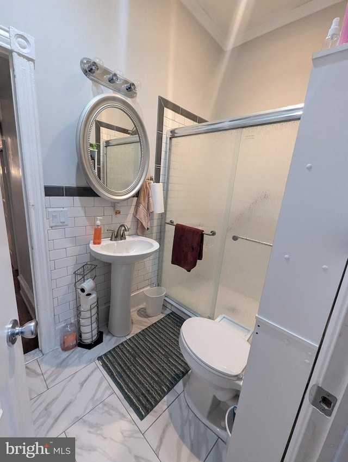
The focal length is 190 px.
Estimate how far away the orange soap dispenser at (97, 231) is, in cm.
149.9
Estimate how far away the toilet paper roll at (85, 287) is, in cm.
143.4
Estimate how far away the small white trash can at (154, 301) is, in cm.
198.2
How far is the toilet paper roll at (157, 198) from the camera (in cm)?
182.6
